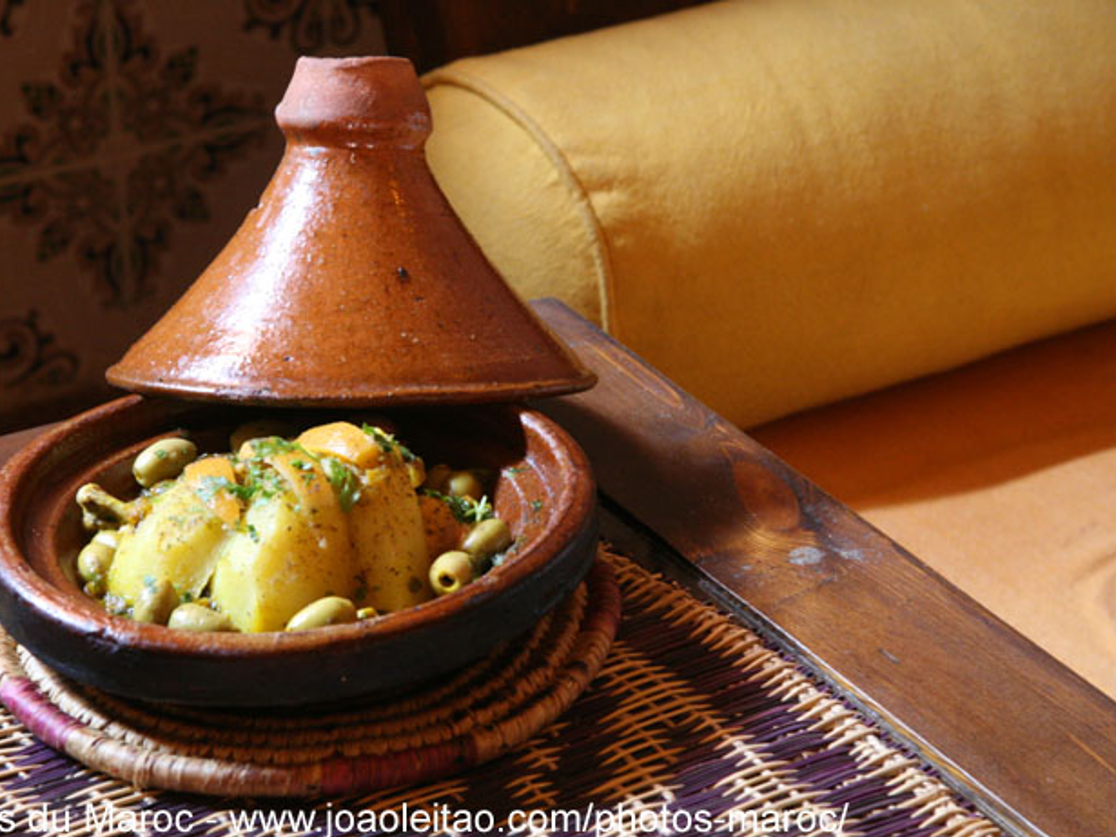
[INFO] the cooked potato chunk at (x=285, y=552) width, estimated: 0.052 meters.
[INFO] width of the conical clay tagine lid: 0.188 meters.
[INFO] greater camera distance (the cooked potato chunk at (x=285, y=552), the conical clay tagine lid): The conical clay tagine lid.
